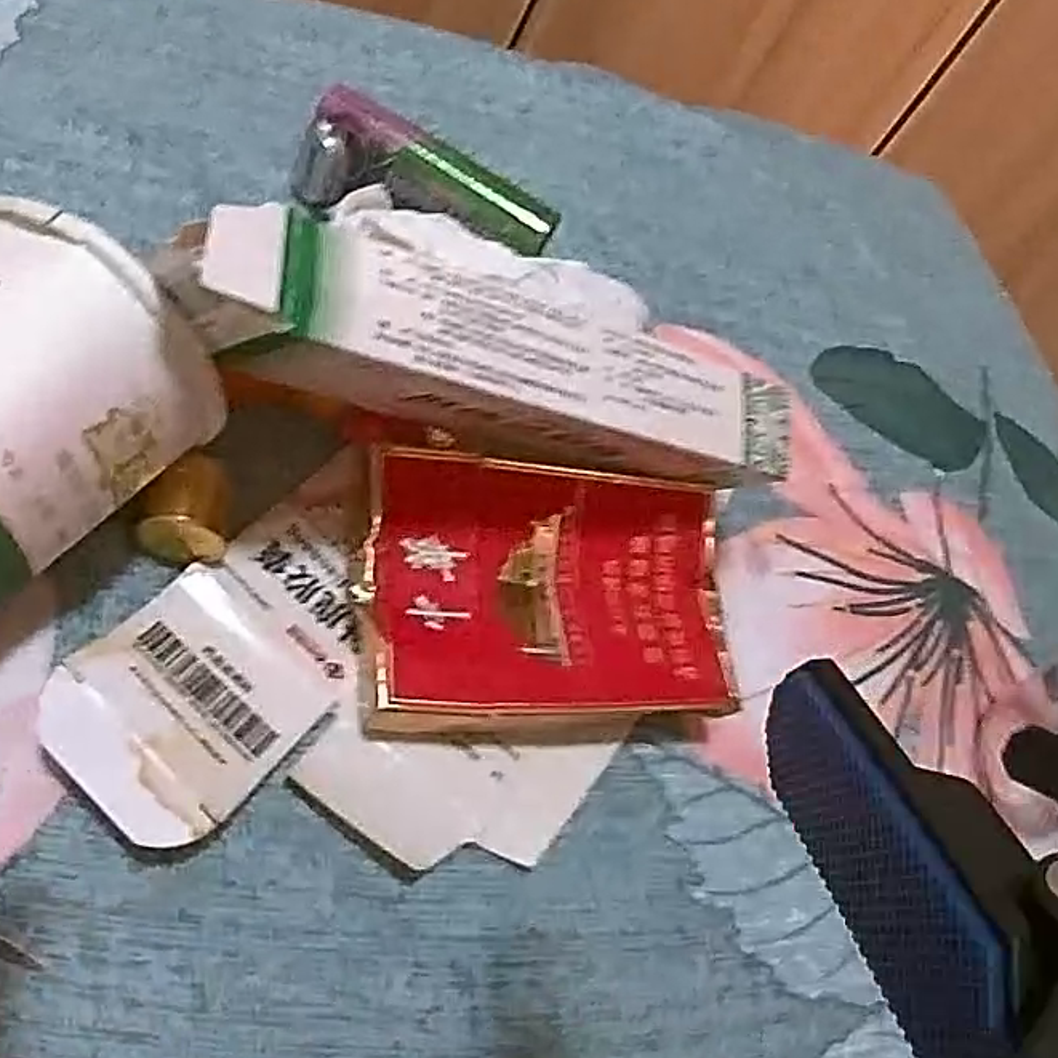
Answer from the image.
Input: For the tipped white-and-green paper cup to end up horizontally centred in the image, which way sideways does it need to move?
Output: right
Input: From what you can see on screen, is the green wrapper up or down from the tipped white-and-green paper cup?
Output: up
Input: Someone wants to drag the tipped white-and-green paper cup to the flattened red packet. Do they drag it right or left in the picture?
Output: right
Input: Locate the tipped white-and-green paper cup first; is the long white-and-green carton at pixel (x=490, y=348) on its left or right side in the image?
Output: right
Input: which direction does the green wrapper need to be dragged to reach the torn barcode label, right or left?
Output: left
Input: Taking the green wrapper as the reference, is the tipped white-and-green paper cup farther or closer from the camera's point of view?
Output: closer
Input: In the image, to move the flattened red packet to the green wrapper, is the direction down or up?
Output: up
